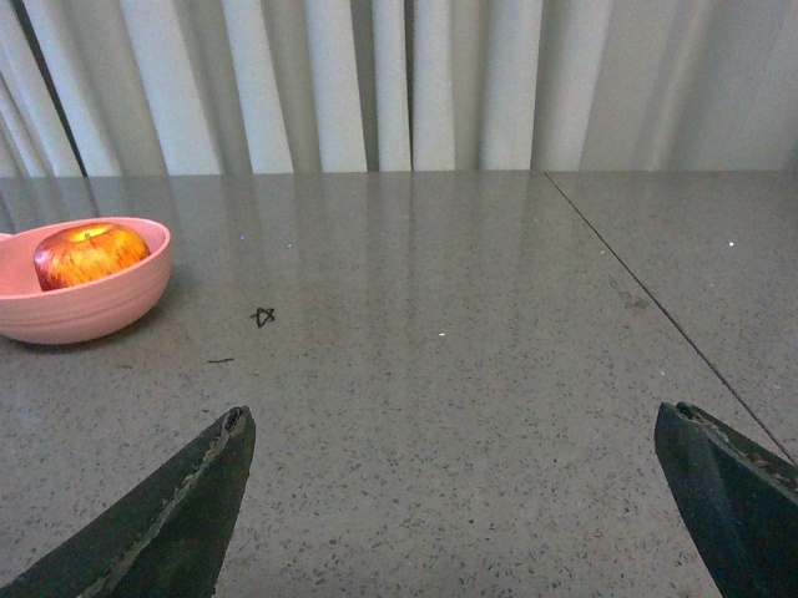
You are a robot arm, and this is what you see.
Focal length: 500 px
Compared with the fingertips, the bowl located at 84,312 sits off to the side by 20.6 centimetres left.
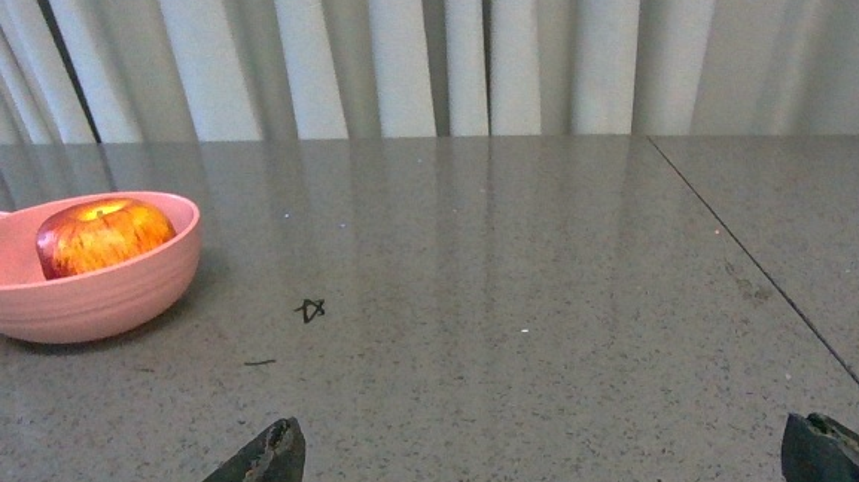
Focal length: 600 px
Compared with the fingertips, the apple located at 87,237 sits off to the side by 22.8 centimetres left.
